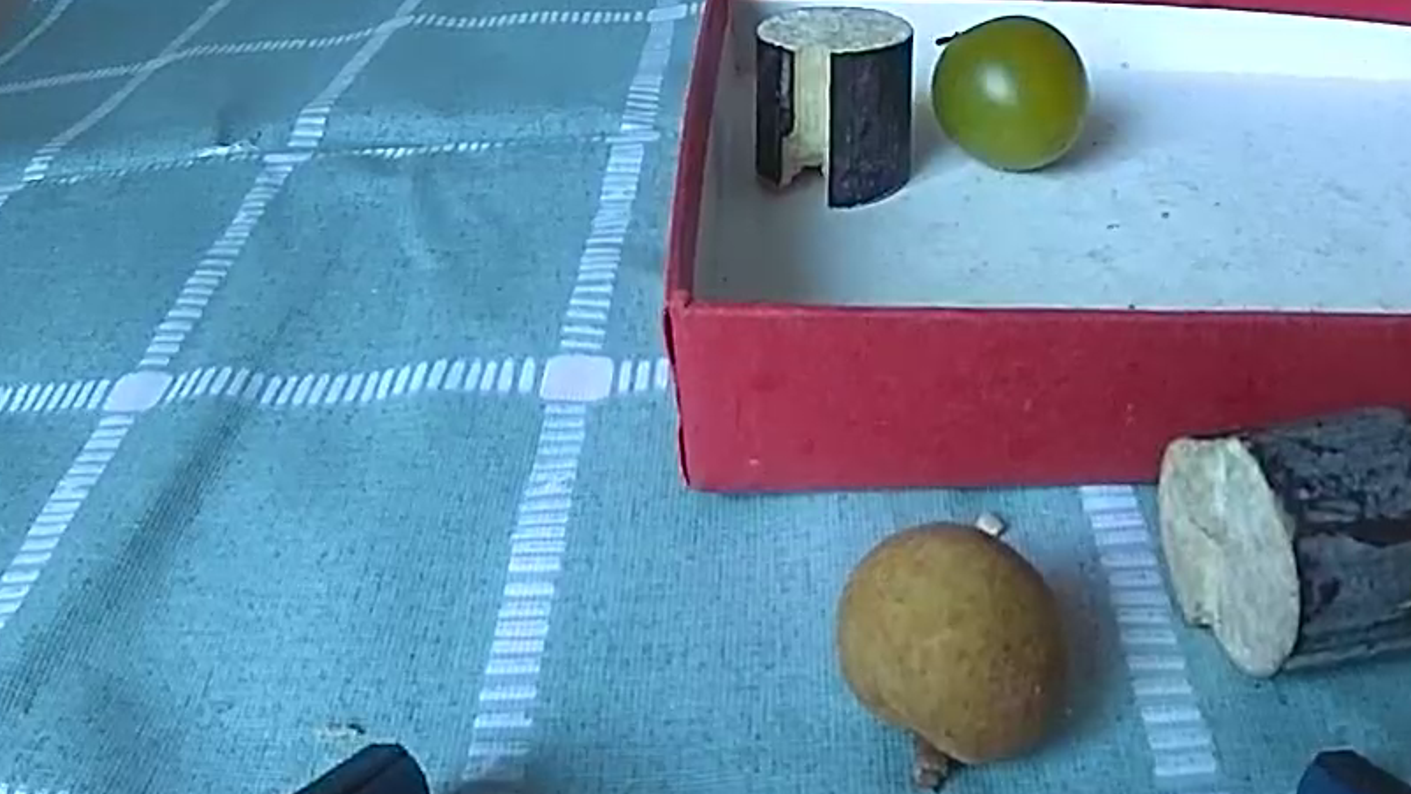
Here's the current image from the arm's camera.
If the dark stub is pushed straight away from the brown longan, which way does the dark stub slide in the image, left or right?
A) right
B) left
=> A)
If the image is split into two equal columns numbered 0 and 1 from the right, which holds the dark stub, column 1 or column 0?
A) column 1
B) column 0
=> B)
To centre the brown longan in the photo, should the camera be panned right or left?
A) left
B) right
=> B)
